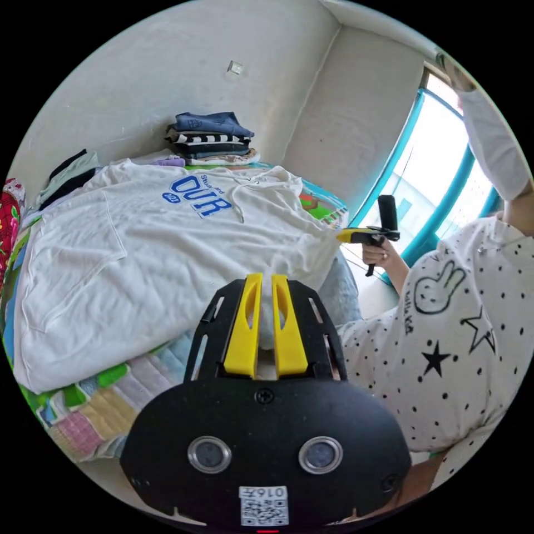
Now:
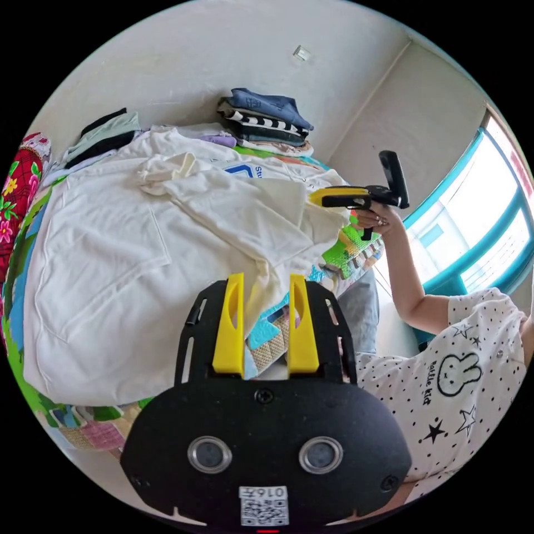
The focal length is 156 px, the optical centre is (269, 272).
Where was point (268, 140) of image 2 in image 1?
[215, 154]
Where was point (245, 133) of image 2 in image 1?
[192, 153]
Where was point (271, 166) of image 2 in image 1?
[215, 173]
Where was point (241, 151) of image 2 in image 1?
[190, 168]
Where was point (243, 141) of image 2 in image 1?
[192, 160]
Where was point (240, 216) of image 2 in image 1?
[185, 214]
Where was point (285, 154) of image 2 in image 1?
[233, 164]
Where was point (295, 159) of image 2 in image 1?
[244, 167]
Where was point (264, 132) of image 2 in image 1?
[209, 148]
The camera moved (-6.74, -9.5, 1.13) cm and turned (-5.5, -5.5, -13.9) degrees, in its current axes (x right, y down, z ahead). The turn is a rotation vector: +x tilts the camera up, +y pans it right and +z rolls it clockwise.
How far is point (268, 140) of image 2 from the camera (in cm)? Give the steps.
Same point in image 1: (215, 154)
Lens distortion: too large to triangulate
Depth by eye ≈ 69.7 cm
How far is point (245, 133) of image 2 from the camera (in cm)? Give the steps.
Same point in image 1: (192, 153)
Lens distortion: too large to triangulate
Depth by eye ≈ 61.1 cm
